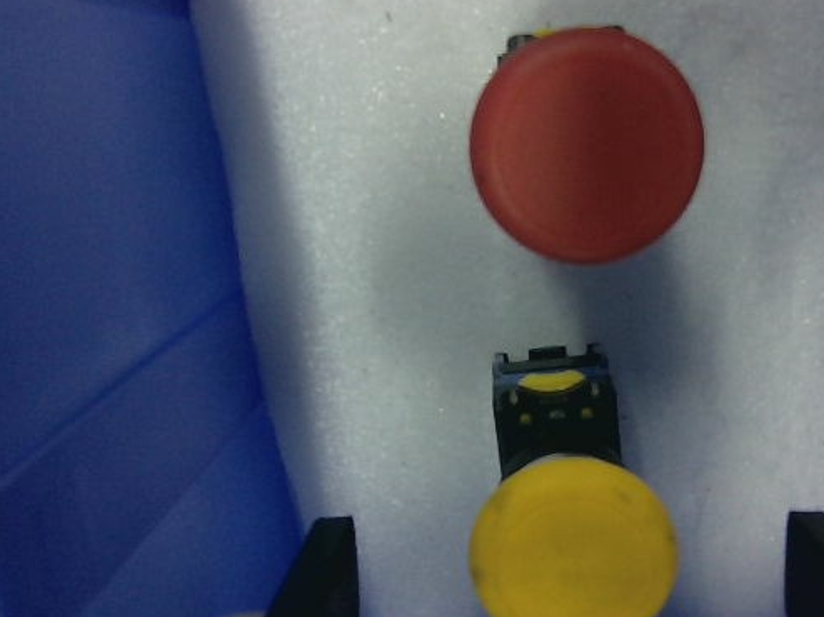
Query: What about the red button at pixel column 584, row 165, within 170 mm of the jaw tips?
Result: Yes
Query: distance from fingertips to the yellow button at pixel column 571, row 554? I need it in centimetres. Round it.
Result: 2 cm
